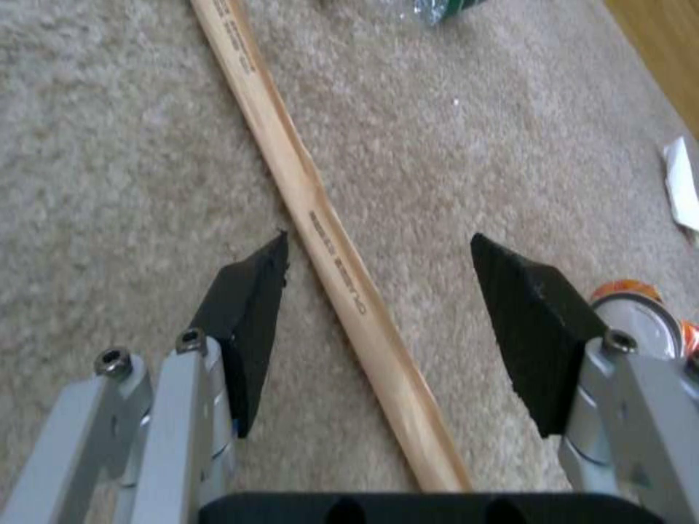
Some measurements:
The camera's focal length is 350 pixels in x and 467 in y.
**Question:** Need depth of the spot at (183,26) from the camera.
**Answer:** Around 156 millimeters.

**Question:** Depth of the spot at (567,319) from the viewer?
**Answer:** Around 87 millimeters.

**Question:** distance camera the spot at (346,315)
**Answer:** Around 143 millimeters.

